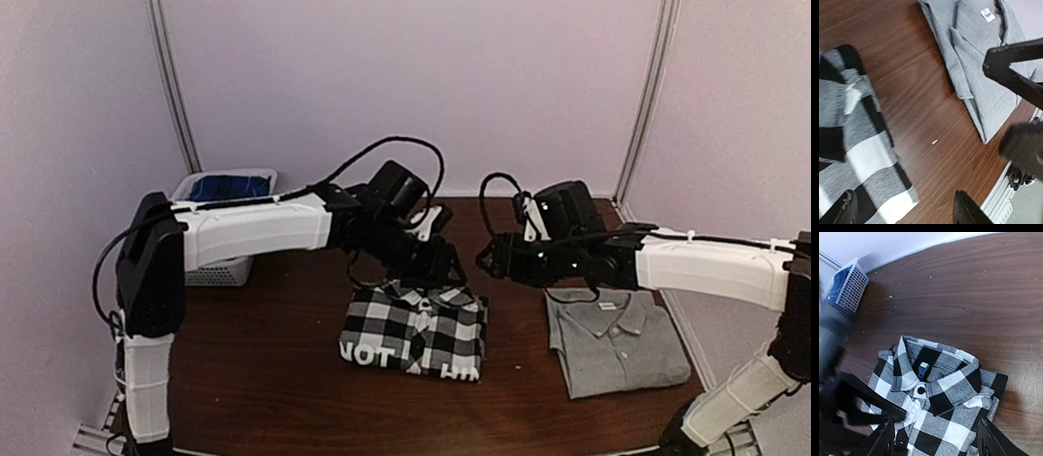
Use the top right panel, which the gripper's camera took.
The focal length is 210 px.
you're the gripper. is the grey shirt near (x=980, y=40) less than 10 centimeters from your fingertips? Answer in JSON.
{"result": false}

